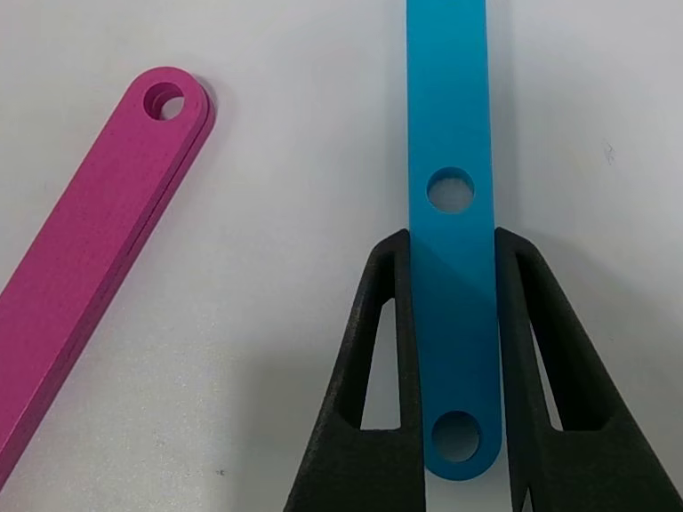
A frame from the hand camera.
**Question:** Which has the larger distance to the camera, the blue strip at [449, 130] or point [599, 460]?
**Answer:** the blue strip at [449, 130]

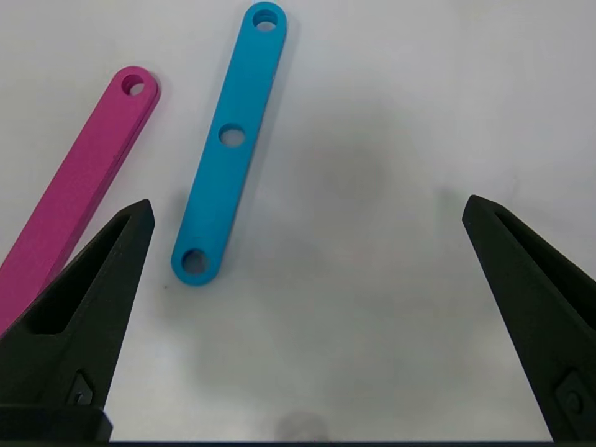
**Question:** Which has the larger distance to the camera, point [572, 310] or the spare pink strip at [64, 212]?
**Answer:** the spare pink strip at [64, 212]

